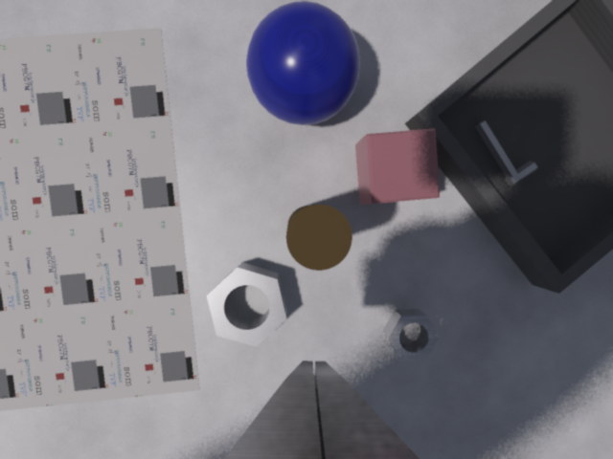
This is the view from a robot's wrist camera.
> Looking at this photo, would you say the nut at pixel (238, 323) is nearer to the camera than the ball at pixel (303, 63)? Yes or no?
no
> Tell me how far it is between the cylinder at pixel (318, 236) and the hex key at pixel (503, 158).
13.8 centimeters
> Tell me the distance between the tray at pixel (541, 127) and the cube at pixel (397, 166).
10.3 centimeters
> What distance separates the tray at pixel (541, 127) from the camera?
21.9 centimeters
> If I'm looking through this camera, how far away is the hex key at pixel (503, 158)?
21.3 centimeters
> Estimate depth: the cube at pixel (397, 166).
18.5 centimeters
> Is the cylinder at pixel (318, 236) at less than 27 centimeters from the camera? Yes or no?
yes
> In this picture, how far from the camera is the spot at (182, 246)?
21.6 centimeters
